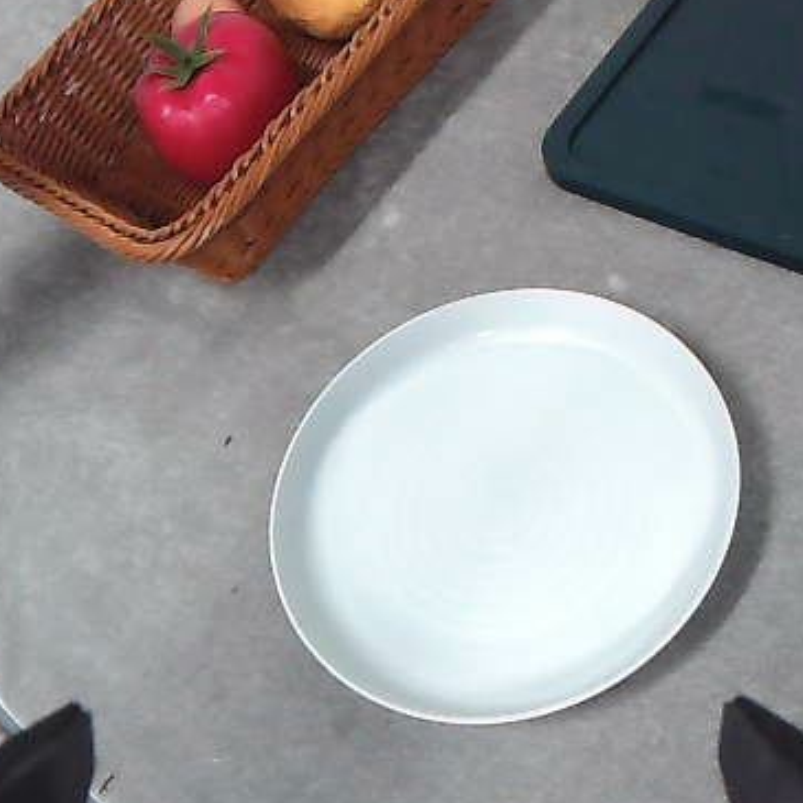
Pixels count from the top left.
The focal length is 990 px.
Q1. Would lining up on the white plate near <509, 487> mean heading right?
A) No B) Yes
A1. B)

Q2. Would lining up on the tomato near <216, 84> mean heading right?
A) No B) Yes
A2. A)

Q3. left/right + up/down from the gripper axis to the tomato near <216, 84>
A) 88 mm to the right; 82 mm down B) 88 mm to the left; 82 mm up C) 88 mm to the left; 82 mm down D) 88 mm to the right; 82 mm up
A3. B)

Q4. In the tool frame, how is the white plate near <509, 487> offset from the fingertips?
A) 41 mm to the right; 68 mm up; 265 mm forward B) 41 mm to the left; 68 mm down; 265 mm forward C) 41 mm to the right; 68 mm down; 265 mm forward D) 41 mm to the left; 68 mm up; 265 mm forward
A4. C)

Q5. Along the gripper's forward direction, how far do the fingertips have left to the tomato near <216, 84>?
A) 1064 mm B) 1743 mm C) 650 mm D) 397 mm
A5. D)

